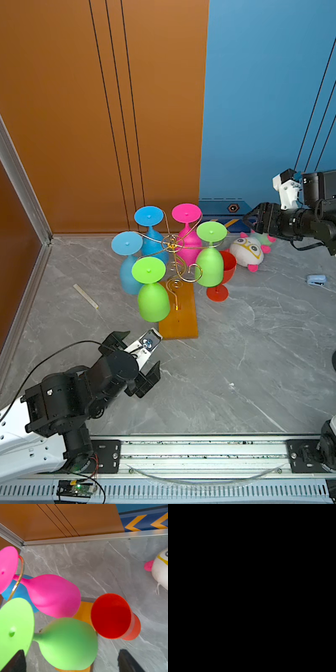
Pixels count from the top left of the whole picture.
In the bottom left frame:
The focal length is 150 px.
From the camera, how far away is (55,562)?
64.3 cm

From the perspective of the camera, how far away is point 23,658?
3.65 inches

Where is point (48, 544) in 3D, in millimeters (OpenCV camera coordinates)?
(-180, -207, 699)

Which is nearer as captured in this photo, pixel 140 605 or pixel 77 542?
pixel 140 605

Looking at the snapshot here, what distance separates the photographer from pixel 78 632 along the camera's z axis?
0.797ft

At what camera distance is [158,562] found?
38.1 centimetres

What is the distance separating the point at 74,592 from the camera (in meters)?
0.306

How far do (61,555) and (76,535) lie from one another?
11.3 cm

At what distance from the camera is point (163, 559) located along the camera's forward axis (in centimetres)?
37.4

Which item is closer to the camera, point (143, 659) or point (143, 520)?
point (143, 659)

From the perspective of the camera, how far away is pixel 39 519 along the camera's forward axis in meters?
0.597

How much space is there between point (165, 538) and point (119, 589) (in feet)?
0.669

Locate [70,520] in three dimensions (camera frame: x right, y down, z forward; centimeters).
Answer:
(-5.7, -25.3, 56.0)

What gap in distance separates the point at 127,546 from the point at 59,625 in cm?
38.6

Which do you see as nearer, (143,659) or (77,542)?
(143,659)

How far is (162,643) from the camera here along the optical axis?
1.299ft

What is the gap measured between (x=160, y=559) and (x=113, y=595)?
0.168 m
